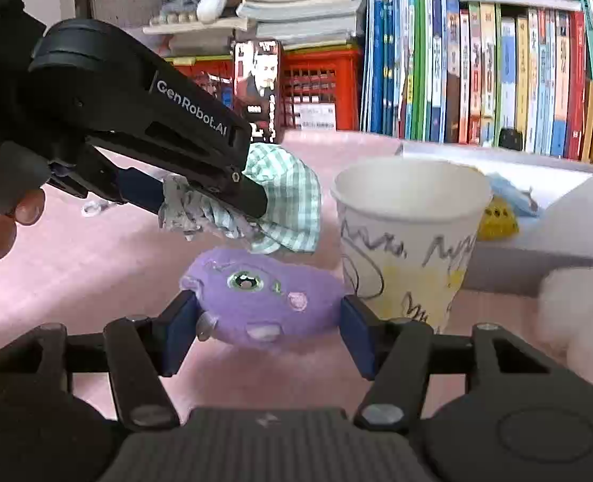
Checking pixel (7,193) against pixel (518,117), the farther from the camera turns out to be pixel (518,117).
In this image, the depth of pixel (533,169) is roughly 0.377 m.
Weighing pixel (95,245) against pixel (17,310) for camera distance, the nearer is pixel (17,310).
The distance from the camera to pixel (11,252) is 0.296 m.
